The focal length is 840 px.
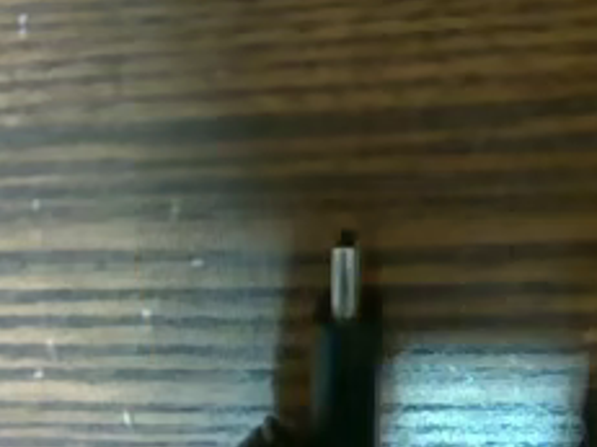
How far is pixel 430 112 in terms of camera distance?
84 millimetres

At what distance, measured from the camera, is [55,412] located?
0.111 metres

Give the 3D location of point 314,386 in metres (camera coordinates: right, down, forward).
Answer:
(0.002, 0.019, 0.099)

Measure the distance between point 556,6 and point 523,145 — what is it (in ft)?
0.048

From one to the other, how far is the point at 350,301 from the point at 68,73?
3.8cm

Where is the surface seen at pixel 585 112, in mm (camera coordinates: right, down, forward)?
(29, -11, 80)

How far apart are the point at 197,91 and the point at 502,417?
0.050m

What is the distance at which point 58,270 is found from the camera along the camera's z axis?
10.2cm

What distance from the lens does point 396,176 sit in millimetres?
88

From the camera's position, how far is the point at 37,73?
92mm

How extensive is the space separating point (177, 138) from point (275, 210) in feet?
0.042

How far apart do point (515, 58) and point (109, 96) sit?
0.042 m

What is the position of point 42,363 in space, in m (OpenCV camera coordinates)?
(-0.030, 0.016, 0.109)

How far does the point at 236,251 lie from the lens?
0.096 meters

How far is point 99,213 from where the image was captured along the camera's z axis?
9.8cm

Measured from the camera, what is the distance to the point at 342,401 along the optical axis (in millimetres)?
98

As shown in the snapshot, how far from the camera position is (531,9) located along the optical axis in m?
0.077

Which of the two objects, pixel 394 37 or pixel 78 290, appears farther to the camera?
pixel 78 290
